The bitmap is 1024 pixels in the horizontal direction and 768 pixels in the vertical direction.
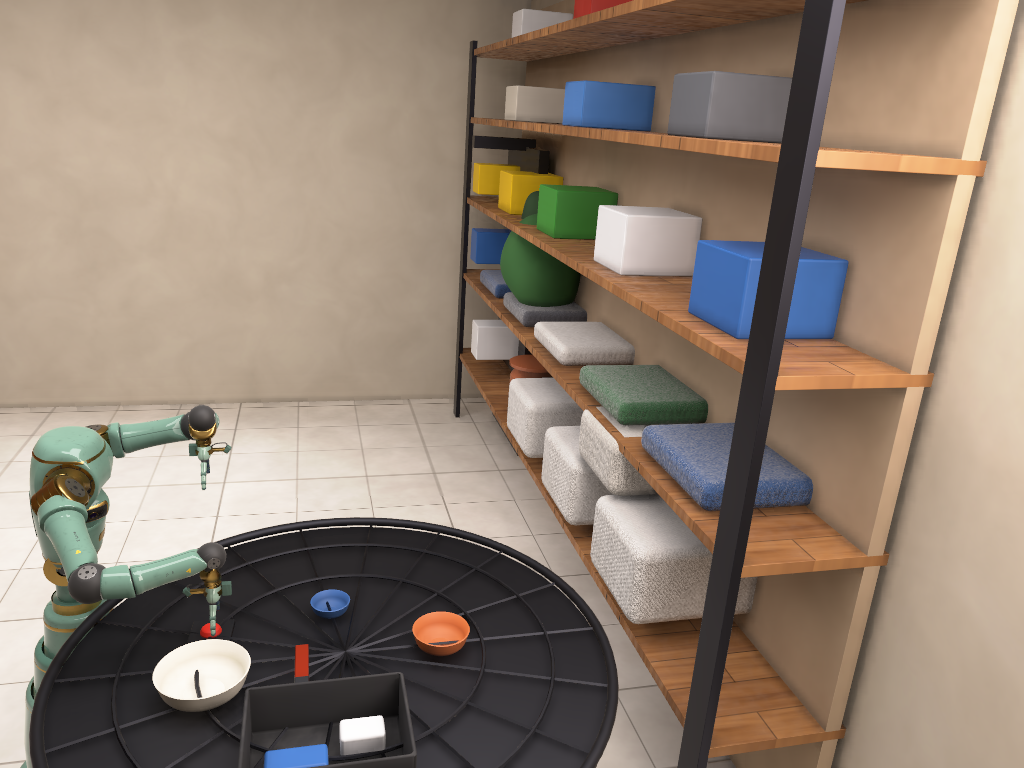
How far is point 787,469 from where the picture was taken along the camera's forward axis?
7.696 ft

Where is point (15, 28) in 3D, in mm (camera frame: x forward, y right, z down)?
(4647, -2909, -2083)

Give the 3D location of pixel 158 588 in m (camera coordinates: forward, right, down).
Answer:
(2.119, -0.944, 0.546)

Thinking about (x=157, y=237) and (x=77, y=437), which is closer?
(x=77, y=437)

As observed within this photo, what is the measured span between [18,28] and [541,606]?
15.494 feet

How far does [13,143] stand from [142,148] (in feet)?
2.38

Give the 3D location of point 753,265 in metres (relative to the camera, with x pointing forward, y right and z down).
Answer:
(2.050, 0.624, -0.306)

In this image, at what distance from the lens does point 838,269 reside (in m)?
2.12

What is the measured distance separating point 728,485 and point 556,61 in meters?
3.33

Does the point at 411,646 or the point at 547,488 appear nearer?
the point at 411,646

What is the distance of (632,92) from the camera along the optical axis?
3252 millimetres

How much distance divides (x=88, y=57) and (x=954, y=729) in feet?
17.72

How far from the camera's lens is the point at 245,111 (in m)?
5.08

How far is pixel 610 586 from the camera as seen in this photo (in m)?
2.68

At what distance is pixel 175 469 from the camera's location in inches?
181.87

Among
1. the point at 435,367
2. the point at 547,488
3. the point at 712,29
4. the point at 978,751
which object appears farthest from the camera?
the point at 435,367

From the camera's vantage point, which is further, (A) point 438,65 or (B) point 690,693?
(A) point 438,65

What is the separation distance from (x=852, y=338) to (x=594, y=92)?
5.359 feet

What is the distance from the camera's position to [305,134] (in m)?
5.21

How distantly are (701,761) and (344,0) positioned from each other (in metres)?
4.74

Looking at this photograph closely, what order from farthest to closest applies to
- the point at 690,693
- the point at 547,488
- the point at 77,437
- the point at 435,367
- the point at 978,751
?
the point at 435,367
the point at 547,488
the point at 690,693
the point at 77,437
the point at 978,751

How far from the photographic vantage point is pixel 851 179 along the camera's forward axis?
210.6cm

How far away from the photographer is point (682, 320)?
2.29 metres
